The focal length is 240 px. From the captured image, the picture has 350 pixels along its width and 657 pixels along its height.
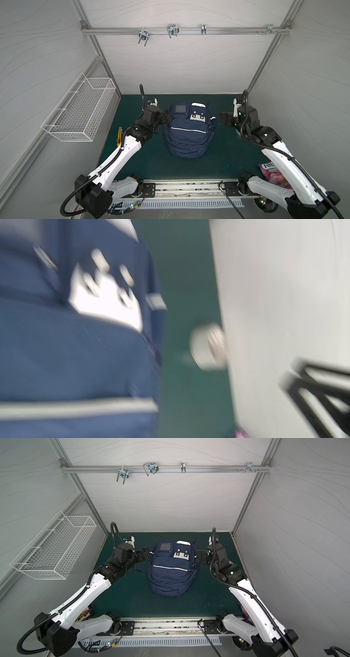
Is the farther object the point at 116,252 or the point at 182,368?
the point at 182,368

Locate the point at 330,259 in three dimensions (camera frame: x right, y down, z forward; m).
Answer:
(0.349, -0.143, 0.606)

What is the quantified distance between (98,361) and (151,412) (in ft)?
0.336

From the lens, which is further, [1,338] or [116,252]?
[116,252]

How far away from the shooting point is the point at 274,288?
2.234 ft

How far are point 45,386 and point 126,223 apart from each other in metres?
0.266

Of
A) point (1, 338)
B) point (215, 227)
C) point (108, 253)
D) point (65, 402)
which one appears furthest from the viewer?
point (215, 227)

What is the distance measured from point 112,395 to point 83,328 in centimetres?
8.3

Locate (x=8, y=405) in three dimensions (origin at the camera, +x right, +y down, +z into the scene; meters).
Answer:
(-0.152, 0.065, 0.191)

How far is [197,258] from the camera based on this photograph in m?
0.670

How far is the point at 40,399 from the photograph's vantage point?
0.211 meters

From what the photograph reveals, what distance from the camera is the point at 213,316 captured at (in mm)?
684

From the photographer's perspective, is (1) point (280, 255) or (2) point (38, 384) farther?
(1) point (280, 255)

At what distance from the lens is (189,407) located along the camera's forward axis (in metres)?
0.534

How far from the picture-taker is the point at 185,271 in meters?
0.611

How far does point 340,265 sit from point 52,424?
2.147 ft

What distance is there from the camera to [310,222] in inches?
24.94

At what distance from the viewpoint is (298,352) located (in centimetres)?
63.9

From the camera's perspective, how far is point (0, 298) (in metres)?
0.210

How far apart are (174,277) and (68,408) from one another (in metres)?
0.407

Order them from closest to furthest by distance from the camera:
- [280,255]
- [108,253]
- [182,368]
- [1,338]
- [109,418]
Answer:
[1,338]
[109,418]
[108,253]
[182,368]
[280,255]

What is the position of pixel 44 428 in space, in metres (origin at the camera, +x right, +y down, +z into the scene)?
(-0.129, 0.091, 0.209)

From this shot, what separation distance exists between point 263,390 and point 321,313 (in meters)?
0.231
